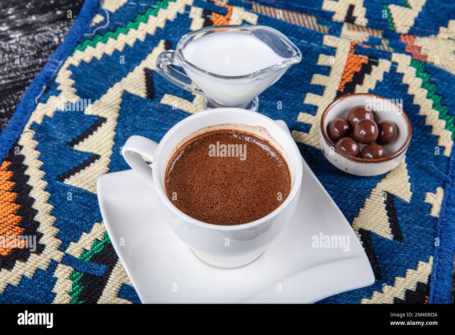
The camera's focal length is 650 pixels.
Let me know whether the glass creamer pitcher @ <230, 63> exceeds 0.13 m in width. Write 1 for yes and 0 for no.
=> 0
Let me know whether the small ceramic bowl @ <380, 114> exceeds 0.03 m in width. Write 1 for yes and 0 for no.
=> 1
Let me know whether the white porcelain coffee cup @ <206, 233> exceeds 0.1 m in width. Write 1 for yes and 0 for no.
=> 0
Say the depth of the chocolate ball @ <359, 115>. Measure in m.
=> 0.454 m.
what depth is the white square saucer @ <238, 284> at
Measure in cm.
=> 38.1 cm.
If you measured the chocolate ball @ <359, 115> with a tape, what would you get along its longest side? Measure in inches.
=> 0.7 in.
